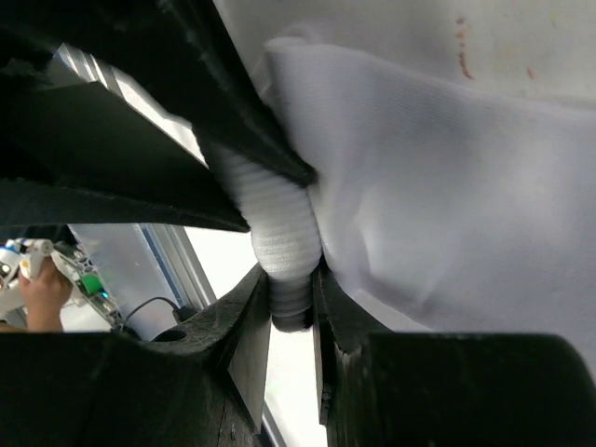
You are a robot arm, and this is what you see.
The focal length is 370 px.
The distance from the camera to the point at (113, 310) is 28.4 in.
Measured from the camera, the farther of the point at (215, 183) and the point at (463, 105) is the point at (215, 183).
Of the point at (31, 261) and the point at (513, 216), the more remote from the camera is the point at (31, 261).
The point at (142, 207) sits 3.6 in from the camera.
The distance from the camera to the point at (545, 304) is 3.8 in.
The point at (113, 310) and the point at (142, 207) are 29.0 in apart.
